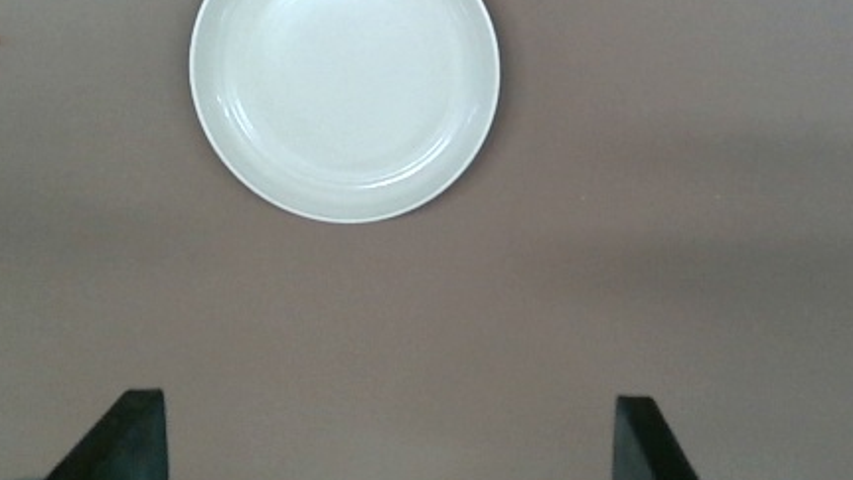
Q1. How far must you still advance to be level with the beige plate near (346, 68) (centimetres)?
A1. About 35.5 cm.

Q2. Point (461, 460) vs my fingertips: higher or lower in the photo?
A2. Lower.

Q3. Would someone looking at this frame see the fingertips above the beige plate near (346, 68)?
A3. No.

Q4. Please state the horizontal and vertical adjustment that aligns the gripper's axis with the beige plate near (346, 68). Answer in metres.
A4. 0.053 m to the left, then 0.063 m up.

